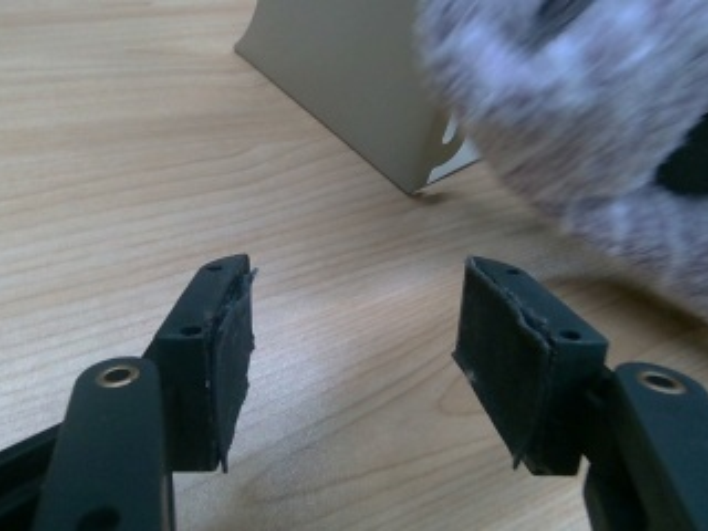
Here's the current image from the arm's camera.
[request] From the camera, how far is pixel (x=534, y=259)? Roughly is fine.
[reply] 19cm
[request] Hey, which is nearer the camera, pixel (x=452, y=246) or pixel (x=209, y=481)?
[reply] Pixel (x=209, y=481)
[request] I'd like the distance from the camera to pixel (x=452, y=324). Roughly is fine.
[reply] 16cm
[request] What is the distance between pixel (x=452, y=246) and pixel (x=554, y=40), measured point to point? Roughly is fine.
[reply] 8cm
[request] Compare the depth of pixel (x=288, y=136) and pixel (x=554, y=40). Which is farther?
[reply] Pixel (x=288, y=136)
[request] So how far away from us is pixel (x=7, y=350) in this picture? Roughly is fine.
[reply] 12cm
